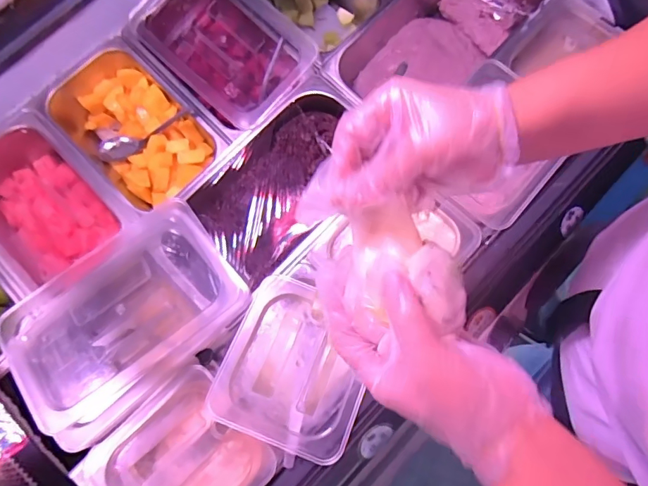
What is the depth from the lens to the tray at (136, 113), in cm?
64.1
